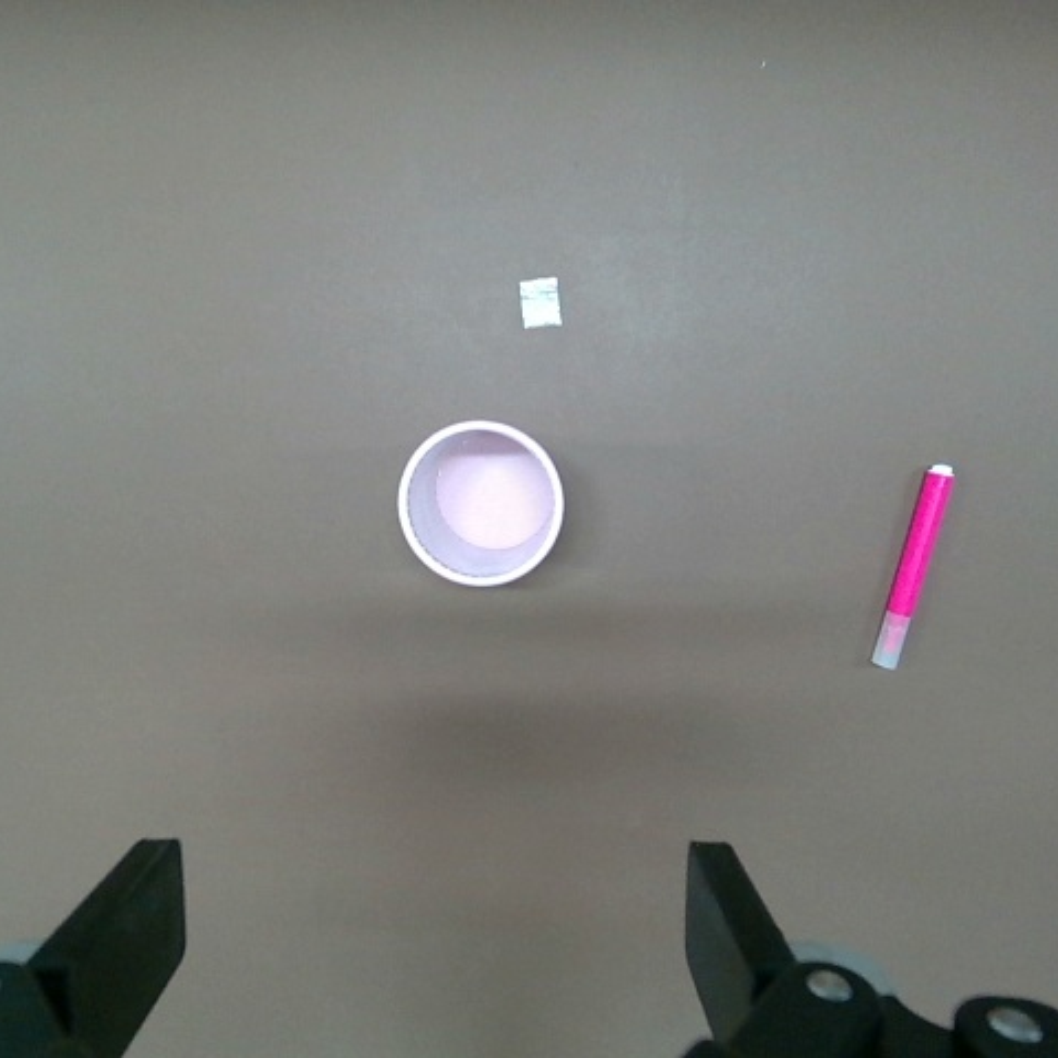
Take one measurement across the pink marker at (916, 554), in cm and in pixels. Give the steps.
Real size ≈ 12.9 cm
Edges: (884, 665), (943, 467)
Size in pixels = √((943 − 884)² + (665 − 467)²) = 207 px
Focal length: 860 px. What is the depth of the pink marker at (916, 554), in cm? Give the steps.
Distance from the camera = focal length × real size / size in pixels = 860 × 12.9 / 207 = 53.6 cm
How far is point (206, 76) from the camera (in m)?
0.531
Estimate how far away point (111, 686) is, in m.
0.599
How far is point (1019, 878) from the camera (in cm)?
55.8
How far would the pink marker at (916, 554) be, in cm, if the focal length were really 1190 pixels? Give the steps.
Distance from the camera = focal length × real size / size in pixels = 1190 × 12.9 / 207 = 74.2 cm
